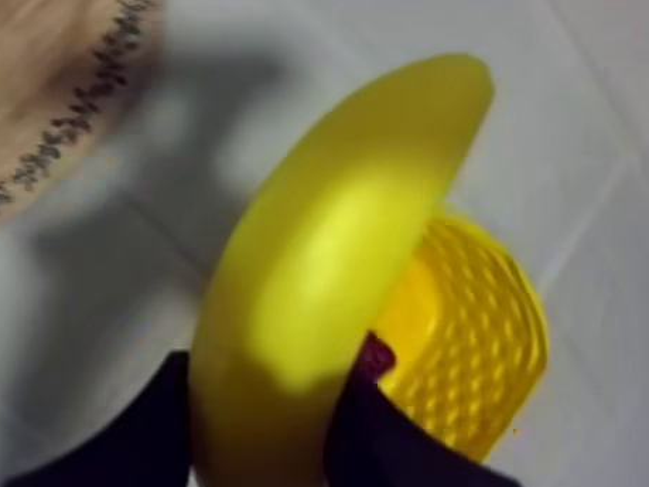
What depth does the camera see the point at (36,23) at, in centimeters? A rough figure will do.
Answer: The depth is 29 centimeters.
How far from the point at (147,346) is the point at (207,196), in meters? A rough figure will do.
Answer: That's roughly 0.10 meters.
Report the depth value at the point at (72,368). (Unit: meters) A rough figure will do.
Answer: Approximately 0.32 meters.
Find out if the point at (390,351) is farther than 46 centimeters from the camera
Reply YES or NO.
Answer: NO
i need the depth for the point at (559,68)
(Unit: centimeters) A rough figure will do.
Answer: Close to 43 centimeters.
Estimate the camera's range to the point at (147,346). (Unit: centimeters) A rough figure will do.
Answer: 34 centimeters from the camera.
